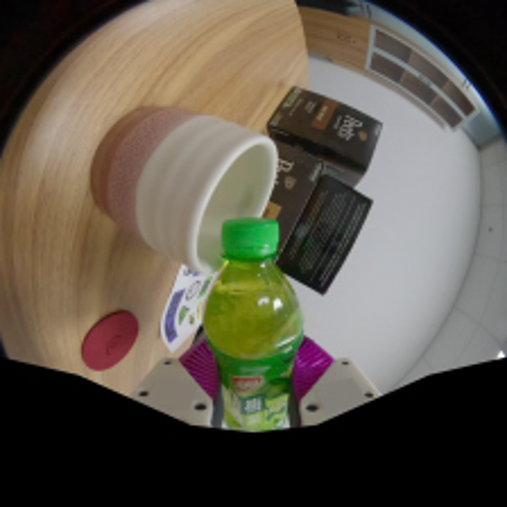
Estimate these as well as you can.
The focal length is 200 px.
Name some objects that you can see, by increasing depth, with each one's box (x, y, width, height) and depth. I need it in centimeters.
1. red round coaster: [81, 310, 57, 61]; 15.0 cm
2. black box: [267, 86, 116, 100]; 20.5 cm
3. black box: [276, 170, 97, 124]; 21.2 cm
4. black box: [263, 143, 61, 108]; 21.6 cm

